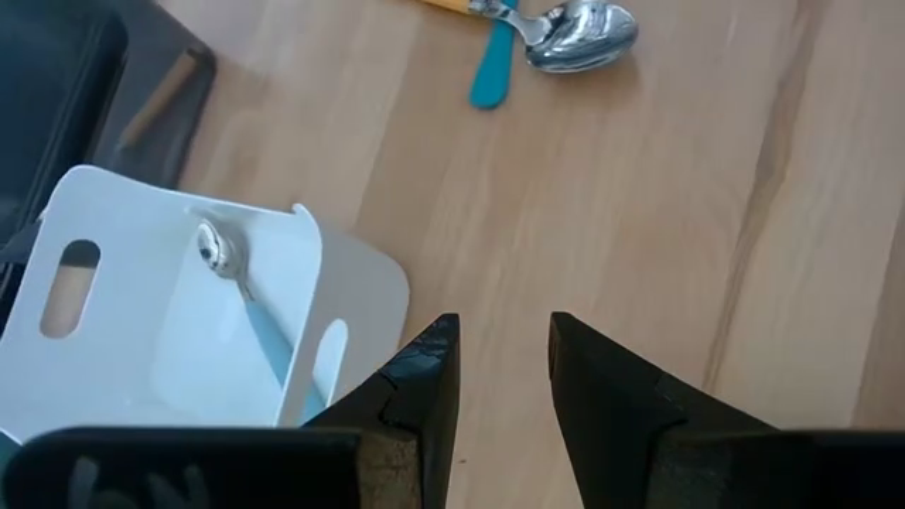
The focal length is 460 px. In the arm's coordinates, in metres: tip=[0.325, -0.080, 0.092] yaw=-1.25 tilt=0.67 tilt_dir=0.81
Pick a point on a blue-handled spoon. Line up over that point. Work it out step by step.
Blue-handled spoon: at (269, 334)
Going straight down, the gripper lands at: (560, 352)
Offset right in the image ~ -0.164 m
Offset up in the image ~ 0.012 m
Image right, in the arm's axes = (cos(yaw), sin(yaw)) = (cos(-1.25), sin(-1.25)) = (0.315, -0.949)
Image up, in the arm's axes = (-sin(yaw), cos(yaw)) = (0.949, 0.315)
Move = offset right * image right + offset up * image up = -0.164 * (0.315, -0.949) + 0.012 * (0.949, 0.315) = (-0.040, 0.159) m
Goal = tip + move = (0.325, -0.080) + (-0.040, 0.159) = (0.285, 0.079) m
Length of the move = sqrt((-0.040)**2 + 0.159**2) = 0.164 m
Already lined up (within 0.02 m)? 0.164 >= 0.02, so no
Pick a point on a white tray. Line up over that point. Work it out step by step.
White tray: at (168, 325)
Going straight down, the gripper lands at: (560, 352)
Offset right in the image ~ -0.252 m
Offset up in the image ~ 0.019 m
Image right, in the arm's axes = (cos(yaw), sin(yaw)) = (cos(-1.25), sin(-1.25)) = (0.315, -0.949)
Image up, in the arm's axes = (-sin(yaw), cos(yaw)) = (0.949, 0.315)
Move = offset right * image right + offset up * image up = -0.252 * (0.315, -0.949) + 0.019 * (0.949, 0.315) = (-0.061, 0.245) m
Goal = tip + move = (0.325, -0.080) + (-0.061, 0.245) = (0.264, 0.165) m
Length of the move = sqrt((-0.061)**2 + 0.245**2) = 0.252 m
Already lined up (within 0.02 m)? 0.252 >= 0.02, so no
